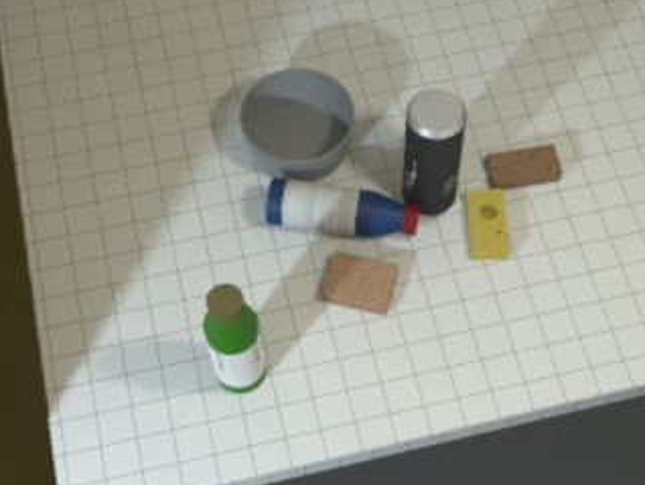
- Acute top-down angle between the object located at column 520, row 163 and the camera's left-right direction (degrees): 10
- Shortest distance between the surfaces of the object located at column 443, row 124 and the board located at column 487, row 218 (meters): 0.008
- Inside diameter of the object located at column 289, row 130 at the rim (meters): 0.108
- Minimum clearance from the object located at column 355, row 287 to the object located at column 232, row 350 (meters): 0.077
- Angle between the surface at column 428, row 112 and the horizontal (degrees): 0
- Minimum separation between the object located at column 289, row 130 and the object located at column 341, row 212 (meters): 0.011
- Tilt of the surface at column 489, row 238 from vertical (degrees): 89
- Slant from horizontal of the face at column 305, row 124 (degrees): 0
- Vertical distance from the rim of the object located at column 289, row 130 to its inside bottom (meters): 0.044
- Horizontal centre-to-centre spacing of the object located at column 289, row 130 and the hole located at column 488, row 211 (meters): 0.204
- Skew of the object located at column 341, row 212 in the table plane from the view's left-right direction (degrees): 10
